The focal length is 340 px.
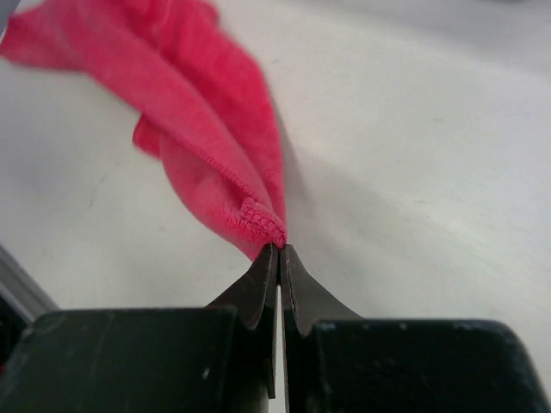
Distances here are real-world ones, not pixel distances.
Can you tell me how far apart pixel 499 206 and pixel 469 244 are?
3.7 cm

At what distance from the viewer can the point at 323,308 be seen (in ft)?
0.266

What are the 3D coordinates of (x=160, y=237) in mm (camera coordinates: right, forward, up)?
(-121, 335, -26)

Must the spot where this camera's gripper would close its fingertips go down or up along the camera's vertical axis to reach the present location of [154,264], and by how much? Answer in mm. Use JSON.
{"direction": "down", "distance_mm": 34}

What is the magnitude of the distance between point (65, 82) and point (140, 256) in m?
0.224

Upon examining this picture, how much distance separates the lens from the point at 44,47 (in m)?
0.384

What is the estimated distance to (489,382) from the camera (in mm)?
30

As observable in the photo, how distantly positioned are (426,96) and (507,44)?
0.070 m

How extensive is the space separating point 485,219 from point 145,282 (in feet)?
1.017

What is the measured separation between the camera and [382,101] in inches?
11.24

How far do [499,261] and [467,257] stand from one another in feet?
0.073

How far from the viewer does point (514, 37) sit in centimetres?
26.1

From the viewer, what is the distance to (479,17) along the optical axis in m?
0.269

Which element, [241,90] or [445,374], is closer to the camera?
[445,374]

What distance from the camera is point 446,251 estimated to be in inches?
10.41

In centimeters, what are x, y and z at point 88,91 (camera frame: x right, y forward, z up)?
(-21.6, 37.3, 13.4)

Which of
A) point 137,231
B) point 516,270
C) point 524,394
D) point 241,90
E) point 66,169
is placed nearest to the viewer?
point 524,394

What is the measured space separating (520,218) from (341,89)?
17.5 cm

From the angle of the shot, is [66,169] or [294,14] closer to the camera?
[294,14]

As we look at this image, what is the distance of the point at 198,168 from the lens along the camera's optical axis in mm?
292

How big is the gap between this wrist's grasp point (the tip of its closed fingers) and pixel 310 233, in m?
0.147

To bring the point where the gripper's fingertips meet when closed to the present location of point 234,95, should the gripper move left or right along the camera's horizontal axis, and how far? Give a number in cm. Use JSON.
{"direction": "left", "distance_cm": 4.2}

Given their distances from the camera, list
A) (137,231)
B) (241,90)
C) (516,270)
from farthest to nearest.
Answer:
(137,231)
(241,90)
(516,270)

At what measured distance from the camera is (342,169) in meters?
0.291

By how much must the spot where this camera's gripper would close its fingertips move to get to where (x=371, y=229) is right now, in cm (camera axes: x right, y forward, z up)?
(7.5, 13.2, 0.3)

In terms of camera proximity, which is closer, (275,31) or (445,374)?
(445,374)

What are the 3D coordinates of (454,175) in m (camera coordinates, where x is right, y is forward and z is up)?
(0.136, 0.267, 0.029)
